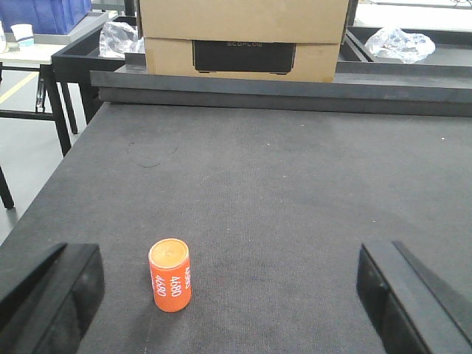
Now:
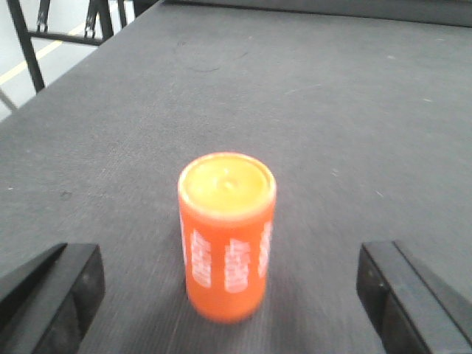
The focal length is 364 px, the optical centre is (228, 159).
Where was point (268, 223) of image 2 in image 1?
[188, 267]
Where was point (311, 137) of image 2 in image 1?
[217, 210]
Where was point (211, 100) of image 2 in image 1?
[156, 189]
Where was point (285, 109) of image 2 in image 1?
[202, 191]
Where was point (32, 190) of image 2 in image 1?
hidden
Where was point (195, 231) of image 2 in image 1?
[157, 274]
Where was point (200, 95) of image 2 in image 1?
[149, 186]
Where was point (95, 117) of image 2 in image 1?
[85, 211]
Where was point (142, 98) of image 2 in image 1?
[112, 193]
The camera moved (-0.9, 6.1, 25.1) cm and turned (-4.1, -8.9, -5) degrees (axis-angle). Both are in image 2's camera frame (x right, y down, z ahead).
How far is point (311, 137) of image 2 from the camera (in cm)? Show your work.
Match in image 1: (217, 210)
Lens distortion: small
Without the rotation = (217, 210) rotated by (4.1, 8.9, 5) degrees = (270, 185)
Shift in y = 185 - 137 = 48 px
Pixels from centre = 185 - 159 = 26 px
Depth = (focal length * move down - pixels from centre * move ahead) / shift = (364 * 6.1 - 26 * 25.1) / 48 = (2220.4 - 652.6) / 48 = 1567.8 / 48 = 32.7 cm
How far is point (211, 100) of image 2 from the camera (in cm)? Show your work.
Match in image 1: (156, 189)
Lens distortion: small
Without the rotation = (156, 189) rotated by (4.1, 8.9, 5) degrees = (212, 159)
Shift in y = 159 - 100 = 59 px
Pixels from centre = 159 - 159 = 0 px
Depth = (focal length * move down - pixels from centre * move ahead) / shift = (364 * 6.1 - 0 * 25.1) / 59 = (2220.4 - 0) / 59 = 2220.4 / 59 = 37.6 cm
